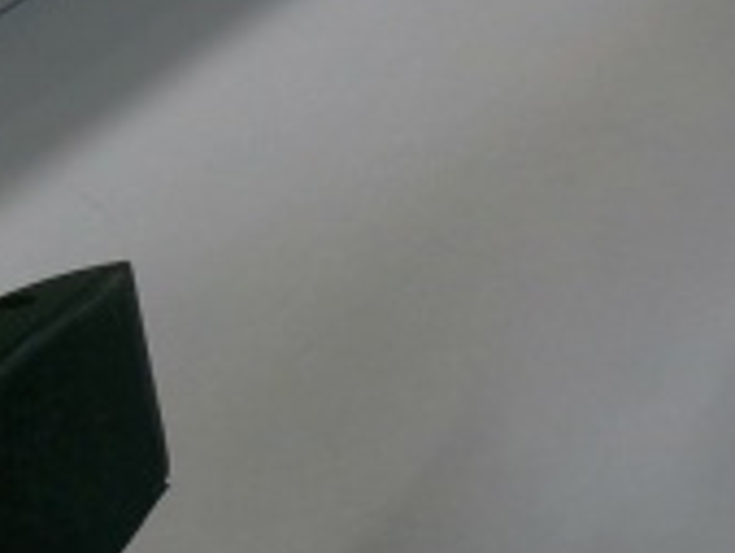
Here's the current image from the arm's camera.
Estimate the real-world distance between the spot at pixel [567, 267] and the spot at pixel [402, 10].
7.2 centimeters

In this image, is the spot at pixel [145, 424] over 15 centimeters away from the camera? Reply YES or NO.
NO

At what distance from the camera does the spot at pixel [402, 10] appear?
19.8 centimeters

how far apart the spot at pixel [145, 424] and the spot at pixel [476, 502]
5.6 centimeters

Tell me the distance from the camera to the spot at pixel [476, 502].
13.5 centimeters

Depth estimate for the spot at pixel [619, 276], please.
15.4 centimeters

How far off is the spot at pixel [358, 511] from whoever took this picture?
13.7 centimeters

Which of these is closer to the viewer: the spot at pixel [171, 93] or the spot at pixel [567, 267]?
the spot at pixel [567, 267]

